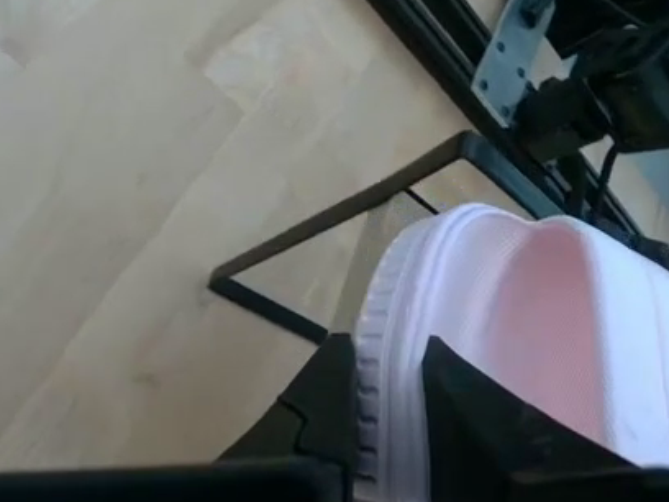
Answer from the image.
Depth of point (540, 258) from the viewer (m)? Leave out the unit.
0.132
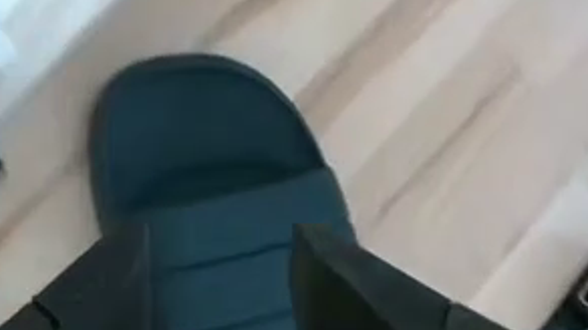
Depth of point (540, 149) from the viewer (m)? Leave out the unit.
0.373
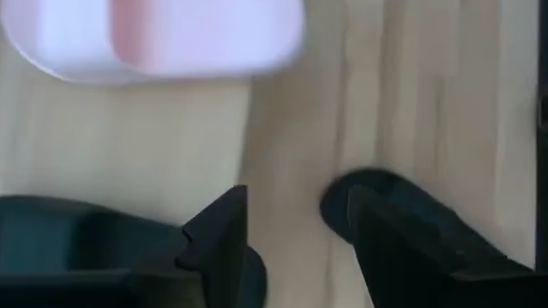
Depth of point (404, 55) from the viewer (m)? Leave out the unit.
0.425
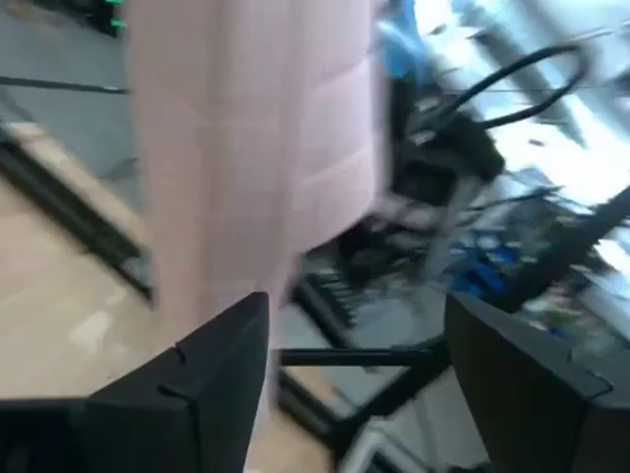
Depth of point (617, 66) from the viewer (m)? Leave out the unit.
3.578
